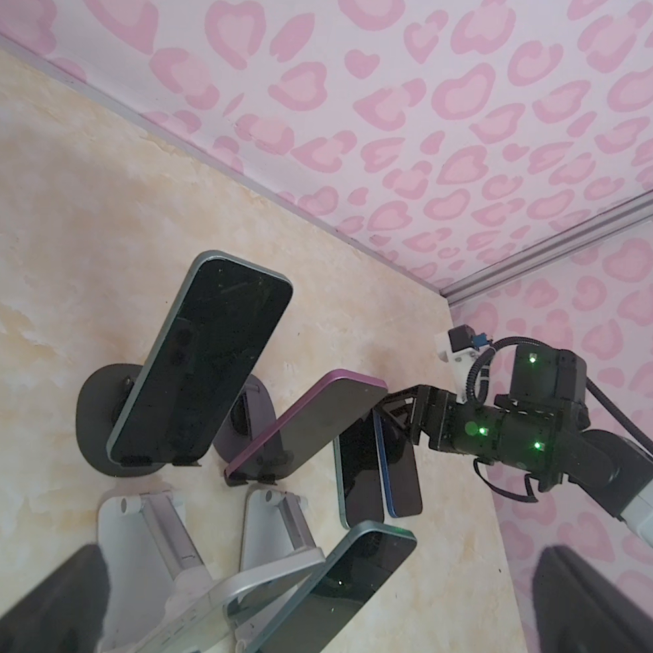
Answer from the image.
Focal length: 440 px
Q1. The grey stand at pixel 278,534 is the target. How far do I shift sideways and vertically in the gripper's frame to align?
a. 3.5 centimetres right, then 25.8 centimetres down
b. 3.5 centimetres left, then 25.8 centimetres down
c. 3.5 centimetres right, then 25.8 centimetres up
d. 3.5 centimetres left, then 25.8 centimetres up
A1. b.

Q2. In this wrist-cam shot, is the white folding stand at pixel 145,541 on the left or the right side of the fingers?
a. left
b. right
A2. a.

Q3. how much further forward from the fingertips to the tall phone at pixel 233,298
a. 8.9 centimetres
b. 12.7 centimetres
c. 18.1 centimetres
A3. c.

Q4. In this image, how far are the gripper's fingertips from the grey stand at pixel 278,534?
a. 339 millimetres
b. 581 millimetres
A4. a.

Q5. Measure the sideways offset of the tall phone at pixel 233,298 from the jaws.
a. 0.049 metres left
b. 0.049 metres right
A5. a.

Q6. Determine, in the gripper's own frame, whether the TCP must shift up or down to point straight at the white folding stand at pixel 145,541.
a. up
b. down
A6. b.

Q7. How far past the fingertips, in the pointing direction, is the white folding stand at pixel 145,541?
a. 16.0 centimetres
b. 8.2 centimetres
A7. a.

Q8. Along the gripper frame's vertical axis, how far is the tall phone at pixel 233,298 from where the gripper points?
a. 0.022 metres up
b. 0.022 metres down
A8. b.

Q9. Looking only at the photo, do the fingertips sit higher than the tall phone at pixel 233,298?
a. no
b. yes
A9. a.

